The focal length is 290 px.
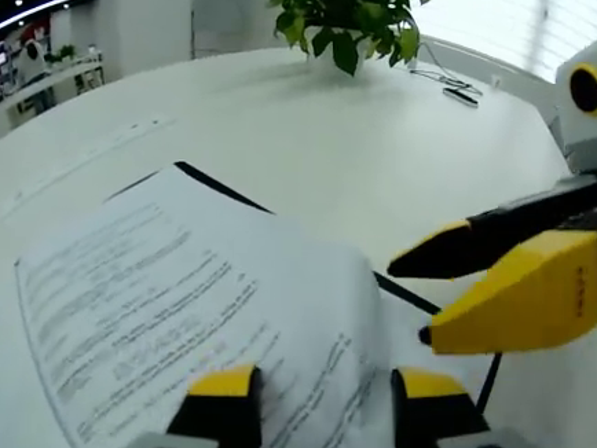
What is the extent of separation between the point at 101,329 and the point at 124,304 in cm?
2.1

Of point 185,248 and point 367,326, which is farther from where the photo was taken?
point 185,248

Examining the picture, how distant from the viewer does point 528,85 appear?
1.379 m

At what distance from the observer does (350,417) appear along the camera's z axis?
0.102m

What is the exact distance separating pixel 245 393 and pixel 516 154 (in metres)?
0.532

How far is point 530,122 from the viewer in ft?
2.172

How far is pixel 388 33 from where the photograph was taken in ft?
1.882

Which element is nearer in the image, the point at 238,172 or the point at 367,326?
the point at 367,326

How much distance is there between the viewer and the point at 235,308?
14.6 cm

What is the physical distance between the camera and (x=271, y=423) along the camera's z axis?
0.327ft

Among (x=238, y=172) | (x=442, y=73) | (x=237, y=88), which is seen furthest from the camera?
(x=442, y=73)

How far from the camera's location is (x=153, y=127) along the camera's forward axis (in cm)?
36.5

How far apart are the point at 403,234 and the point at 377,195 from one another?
0.051 m

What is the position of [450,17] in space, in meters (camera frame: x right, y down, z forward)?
(1.058, -1.549, 1.502)

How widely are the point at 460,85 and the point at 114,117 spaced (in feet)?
3.518

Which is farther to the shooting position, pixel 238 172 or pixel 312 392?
pixel 238 172

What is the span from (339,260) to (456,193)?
17.1cm

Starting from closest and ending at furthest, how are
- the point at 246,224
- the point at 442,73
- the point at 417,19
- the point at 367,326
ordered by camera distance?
the point at 367,326, the point at 246,224, the point at 442,73, the point at 417,19

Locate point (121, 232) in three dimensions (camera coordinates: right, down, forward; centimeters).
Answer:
(-13.2, 0.5, 18.6)

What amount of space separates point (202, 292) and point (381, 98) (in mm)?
521

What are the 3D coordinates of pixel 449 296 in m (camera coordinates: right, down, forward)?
(0.097, 0.046, 0.165)

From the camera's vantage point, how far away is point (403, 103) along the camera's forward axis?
51.5cm

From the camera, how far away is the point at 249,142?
320mm
